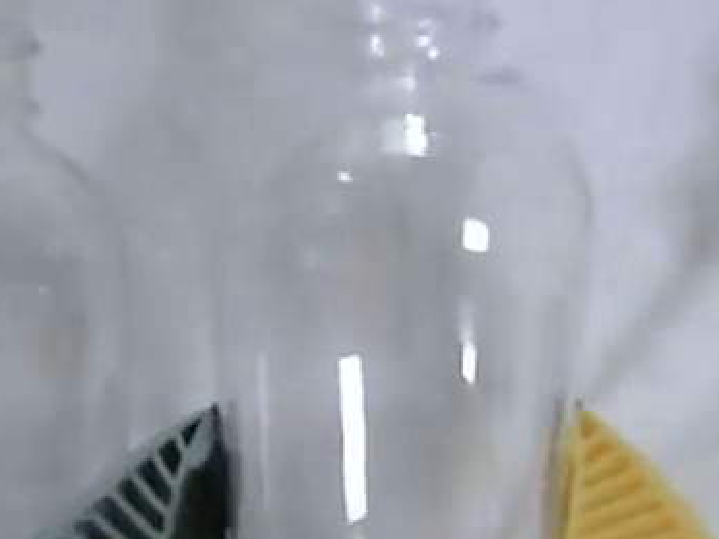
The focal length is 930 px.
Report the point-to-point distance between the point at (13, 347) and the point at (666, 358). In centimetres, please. 9.7 cm
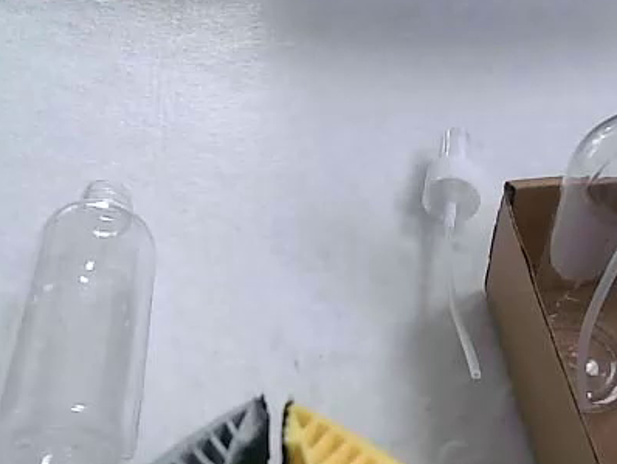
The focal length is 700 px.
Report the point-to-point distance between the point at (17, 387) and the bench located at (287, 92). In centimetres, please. 19.9 cm
